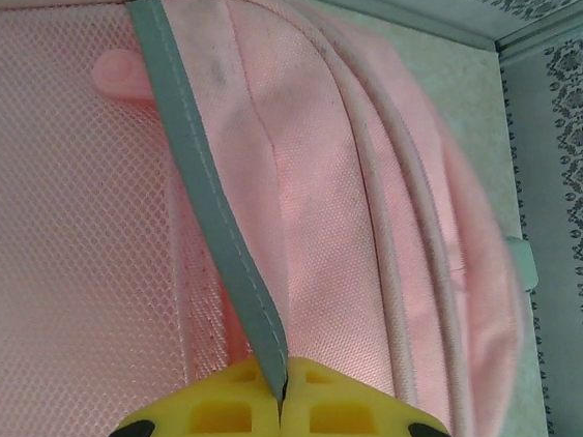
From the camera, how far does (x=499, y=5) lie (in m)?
0.594

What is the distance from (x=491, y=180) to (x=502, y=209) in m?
0.049

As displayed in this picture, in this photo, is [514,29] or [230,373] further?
[514,29]

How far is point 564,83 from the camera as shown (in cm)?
65.9

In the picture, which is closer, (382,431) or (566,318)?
(382,431)

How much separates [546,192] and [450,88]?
264mm

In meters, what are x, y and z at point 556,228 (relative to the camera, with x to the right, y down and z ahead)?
(0.434, 0.016, 0.676)

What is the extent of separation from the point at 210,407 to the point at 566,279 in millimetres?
756

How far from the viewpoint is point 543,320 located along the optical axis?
2.282ft

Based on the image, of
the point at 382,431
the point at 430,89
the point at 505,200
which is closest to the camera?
the point at 382,431

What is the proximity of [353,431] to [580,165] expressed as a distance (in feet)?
2.407

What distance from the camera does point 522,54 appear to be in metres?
0.699

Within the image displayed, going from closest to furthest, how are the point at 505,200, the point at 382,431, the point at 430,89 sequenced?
the point at 382,431 → the point at 430,89 → the point at 505,200

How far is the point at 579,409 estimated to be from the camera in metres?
0.660

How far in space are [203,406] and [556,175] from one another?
0.758m

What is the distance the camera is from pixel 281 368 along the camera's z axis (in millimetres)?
73

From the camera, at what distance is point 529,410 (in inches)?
23.80

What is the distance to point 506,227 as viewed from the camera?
2.045 feet

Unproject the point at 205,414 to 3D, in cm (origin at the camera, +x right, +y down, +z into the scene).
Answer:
(-1.5, 3.4, 7.0)

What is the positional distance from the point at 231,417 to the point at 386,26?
0.536 m

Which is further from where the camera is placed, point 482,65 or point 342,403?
point 482,65

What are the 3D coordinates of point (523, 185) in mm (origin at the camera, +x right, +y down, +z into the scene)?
(400, -56, 713)

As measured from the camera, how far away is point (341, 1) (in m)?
0.474
